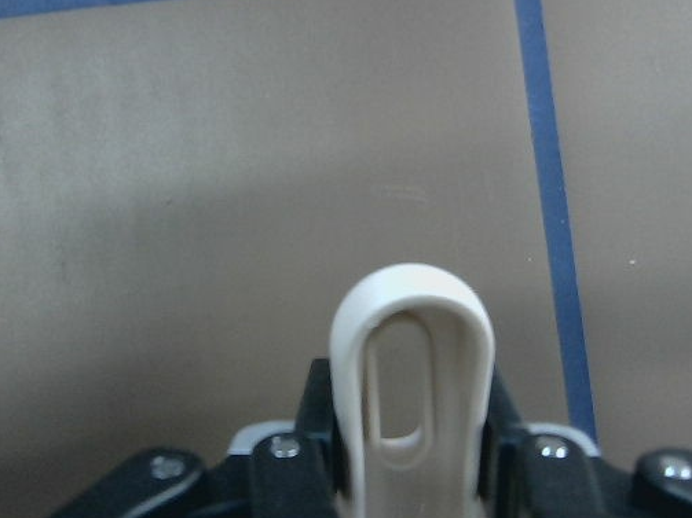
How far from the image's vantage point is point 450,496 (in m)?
0.148

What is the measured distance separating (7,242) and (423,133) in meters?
0.145

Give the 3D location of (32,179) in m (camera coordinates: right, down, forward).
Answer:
(-0.104, -0.027, 0.212)

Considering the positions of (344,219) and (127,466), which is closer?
(127,466)

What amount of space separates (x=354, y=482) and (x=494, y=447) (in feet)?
0.100

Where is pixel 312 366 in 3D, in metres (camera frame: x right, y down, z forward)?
(-0.008, 0.025, 0.146)

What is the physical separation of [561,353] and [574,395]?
0.016 meters

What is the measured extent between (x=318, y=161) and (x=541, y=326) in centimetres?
9.8

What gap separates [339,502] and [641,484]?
0.061 m

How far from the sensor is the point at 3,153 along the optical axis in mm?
211

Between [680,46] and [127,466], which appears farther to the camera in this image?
[680,46]

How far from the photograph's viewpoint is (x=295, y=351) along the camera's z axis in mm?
221

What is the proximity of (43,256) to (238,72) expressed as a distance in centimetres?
9.0

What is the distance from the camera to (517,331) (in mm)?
226

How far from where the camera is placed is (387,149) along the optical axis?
0.221m

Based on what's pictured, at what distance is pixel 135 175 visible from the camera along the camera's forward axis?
0.704 ft

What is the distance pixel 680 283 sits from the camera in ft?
0.755

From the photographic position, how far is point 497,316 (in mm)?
225

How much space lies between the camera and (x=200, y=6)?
0.704 ft

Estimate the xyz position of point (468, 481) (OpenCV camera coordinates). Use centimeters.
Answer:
(2.7, 4.9, 14.1)
